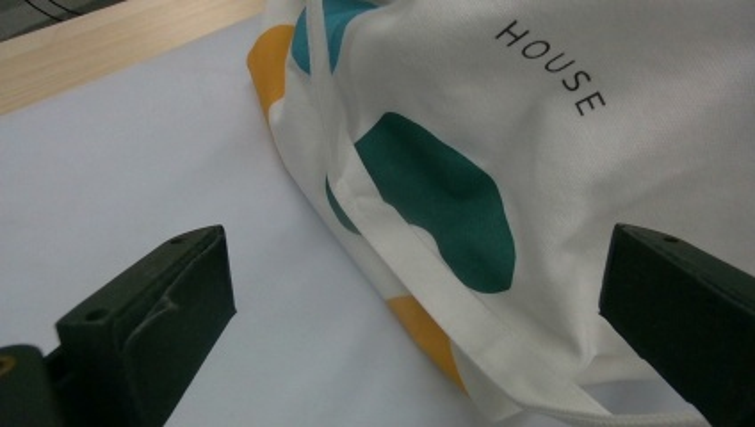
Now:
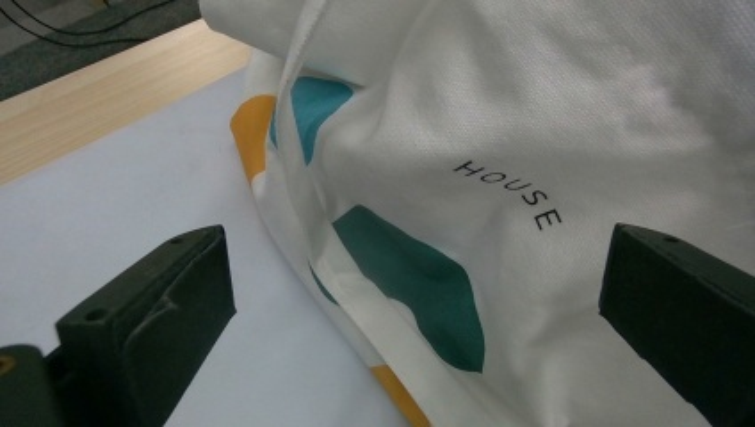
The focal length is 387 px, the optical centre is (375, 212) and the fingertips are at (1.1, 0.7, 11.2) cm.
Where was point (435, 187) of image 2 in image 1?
[472, 68]
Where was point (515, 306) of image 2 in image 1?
[552, 201]
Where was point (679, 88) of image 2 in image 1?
out of view
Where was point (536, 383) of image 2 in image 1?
[571, 287]
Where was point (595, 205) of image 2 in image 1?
[644, 79]
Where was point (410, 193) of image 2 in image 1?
[444, 76]
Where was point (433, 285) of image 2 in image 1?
[458, 204]
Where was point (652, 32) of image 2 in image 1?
out of view
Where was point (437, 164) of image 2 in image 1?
[477, 30]
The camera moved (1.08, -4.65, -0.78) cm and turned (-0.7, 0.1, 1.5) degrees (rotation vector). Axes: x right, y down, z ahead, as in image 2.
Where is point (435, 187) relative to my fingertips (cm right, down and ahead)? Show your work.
In image 1: (472, 68)
Lens distortion: small
With the camera's turn undone = (472, 68) rotated by (0.7, -0.1, -1.5) degrees = (468, 60)
Parallax in y = 60 - 187 = -127 px
Pixels from centre = 60 - 212 = -152 px
Depth = (focal length * move down - pixels from centre * move ahead) / parallax = (387 * (-4.65) - (-152) * (-0.78)) / (-127) = (-1799.55 - 118.56) / (-127) = -1918.11 / (-127) = 15.1 cm
Right of the camera = (x - centre x) * depth / focal length = (435 - 375) * 15.1 / 387 = 2.3 cm
Down from the camera = (y - centre y) * depth / focal length = (187 - 212) * 15.1 / 387 = -1.0 cm
Offset = (right, down, depth) - fingertips = (2.3, -1.0, 15.1) - (1.1, 0.7, 11.2) = (1.2, -1.7, 3.9) cm
Between the fingers? no
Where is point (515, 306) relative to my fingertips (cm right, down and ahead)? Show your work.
In image 1: (552, 201)
Lens distortion: small
With the camera's turn undone = (552, 201) rotated by (0.7, -0.1, -1.5) degrees = (551, 192)
Parallax in y = 192 - 306 = -114 px
Pixels from centre = 192 - 212 = -20 px
Depth = (focal length * move down - pixels from centre * move ahead) / parallax = (387 * (-4.65) - (-20) * (-0.78)) / (-114) = (-1799.55 - 15.6) / (-114) = -1815.15 / (-114) = 15.9 cm
Right of the camera = (x - centre x) * depth / focal length = (515 - 375) * 15.9 / 387 = 5.8 cm
Down from the camera = (y - centre y) * depth / focal length = (306 - 212) * 15.9 / 387 = 3.9 cm
Offset = (right, down, depth) - fingertips = (5.8, 3.9, 15.9) - (1.1, 0.7, 11.2) = (4.7, 3.2, 4.7) cm
Between the fingers? no
